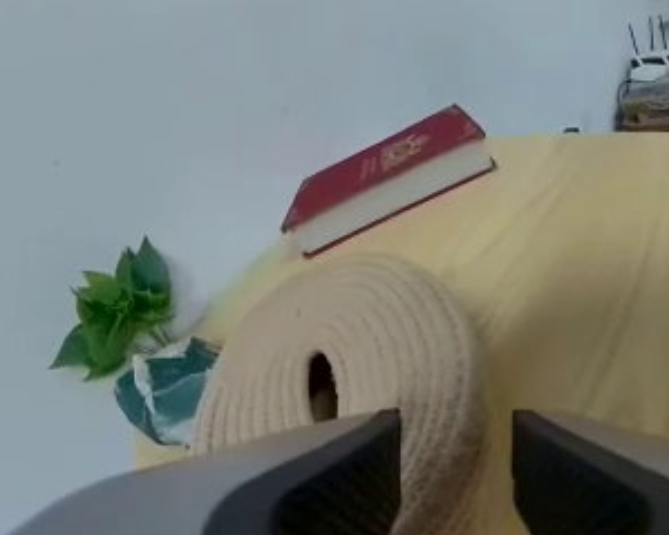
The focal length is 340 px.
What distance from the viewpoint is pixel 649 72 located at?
3.023 feet

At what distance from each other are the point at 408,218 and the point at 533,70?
811mm

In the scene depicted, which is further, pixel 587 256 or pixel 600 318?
pixel 587 256

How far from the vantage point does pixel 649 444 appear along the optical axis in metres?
0.053

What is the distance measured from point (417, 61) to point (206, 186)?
470 millimetres

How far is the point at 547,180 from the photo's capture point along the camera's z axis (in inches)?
11.40

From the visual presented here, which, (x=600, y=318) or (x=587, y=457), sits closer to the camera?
(x=587, y=457)

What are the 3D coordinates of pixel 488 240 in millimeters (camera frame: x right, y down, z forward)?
(138, -24, 283)

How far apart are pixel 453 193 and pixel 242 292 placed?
32.4 centimetres

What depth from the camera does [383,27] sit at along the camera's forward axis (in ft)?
1.855

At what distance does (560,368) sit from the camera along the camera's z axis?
16.5 cm

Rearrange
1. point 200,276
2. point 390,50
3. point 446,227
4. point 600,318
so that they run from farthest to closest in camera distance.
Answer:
1. point 390,50
2. point 200,276
3. point 446,227
4. point 600,318

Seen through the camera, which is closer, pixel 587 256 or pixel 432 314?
pixel 432 314

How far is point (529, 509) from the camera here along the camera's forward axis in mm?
85

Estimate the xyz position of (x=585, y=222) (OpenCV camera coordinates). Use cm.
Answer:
(20.2, -3.6, 22.3)

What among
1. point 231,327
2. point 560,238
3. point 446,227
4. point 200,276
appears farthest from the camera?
point 200,276

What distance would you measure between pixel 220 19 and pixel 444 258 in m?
0.485

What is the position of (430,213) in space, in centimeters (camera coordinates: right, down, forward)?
(10.7, -6.2, 37.2)

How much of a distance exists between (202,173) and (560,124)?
106.7cm

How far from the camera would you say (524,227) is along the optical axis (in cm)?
26.5

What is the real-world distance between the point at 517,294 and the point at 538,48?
98.8 centimetres

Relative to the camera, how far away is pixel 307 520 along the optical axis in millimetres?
76

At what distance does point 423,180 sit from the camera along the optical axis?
15.10 inches
